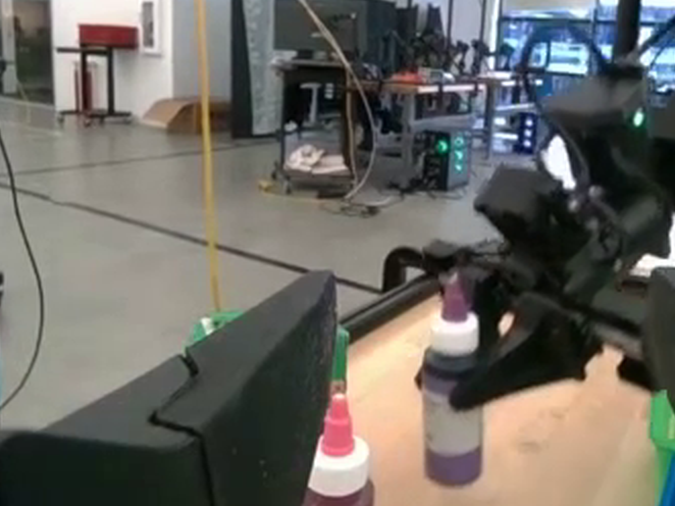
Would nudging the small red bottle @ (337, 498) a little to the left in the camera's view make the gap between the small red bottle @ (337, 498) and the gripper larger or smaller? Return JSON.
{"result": "larger"}
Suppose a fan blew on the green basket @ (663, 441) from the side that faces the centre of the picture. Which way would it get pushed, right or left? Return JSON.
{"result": "right"}
